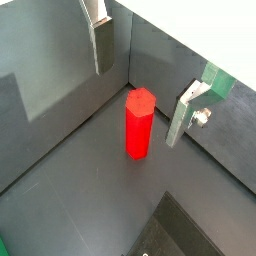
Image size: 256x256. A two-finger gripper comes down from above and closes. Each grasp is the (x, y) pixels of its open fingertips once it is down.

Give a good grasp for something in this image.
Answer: [[120, 115], [159, 121]]

